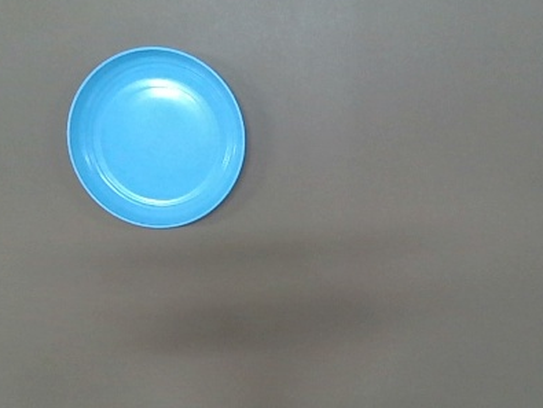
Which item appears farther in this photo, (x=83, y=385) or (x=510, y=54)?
(x=83, y=385)

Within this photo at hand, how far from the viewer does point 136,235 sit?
2.074 feet

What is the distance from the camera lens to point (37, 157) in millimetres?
613

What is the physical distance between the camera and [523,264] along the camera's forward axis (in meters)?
0.646

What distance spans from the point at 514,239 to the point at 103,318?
0.508 meters

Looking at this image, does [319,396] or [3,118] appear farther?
[319,396]

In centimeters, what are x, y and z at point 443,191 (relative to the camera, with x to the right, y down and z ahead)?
(19.9, -1.4, 62.9)

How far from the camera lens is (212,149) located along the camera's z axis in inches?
23.95

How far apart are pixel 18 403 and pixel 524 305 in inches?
25.89

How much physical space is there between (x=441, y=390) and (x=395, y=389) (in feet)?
0.196

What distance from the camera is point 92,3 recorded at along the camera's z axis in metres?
0.584

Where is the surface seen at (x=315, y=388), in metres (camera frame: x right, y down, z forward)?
(0.056, 0.236, 0.672)

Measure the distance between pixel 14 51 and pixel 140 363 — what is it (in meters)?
0.399

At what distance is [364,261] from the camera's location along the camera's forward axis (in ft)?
2.108

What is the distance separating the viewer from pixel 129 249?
635mm

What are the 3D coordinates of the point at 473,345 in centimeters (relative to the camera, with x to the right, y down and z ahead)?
(25.2, 17.8, 66.4)

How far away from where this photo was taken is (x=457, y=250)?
64.2 cm

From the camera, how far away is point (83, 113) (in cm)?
58.9

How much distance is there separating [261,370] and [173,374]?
11.3 centimetres

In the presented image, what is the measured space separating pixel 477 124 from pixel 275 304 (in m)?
0.313

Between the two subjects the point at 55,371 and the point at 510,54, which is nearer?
the point at 510,54
